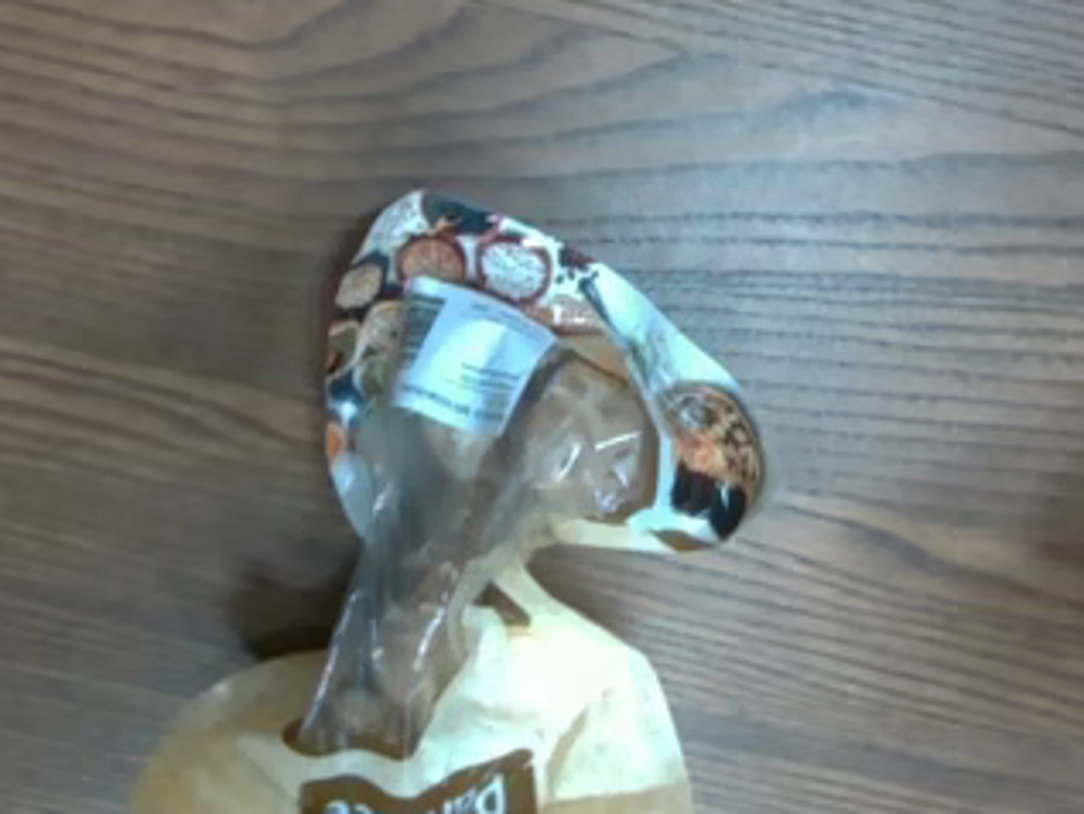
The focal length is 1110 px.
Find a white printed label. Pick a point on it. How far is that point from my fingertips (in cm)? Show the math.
Where the fingertips would meet: pixel (514, 756), depth ≈ 9.5 cm
White printed label: pixel (477, 343), depth ≈ 29.0 cm
Ahead = object depth - fingertip depth = 29.0 - 9.5 = 19.5 cm
Right of the fingertips ≈ -1.2 cm
Down from the fingertips ≈ -3.9 cm
Total distance = sqrt(ahead^2 + right^2 + down^2) = sqrt(19.5^2 + (-1.2)^2 + (-3.9)^2) = 19.9 cm
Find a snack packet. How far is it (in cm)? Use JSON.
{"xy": [408, 791], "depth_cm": 28.8}
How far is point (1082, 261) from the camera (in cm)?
33.0
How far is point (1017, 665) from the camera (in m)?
0.341
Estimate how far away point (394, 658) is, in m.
0.283
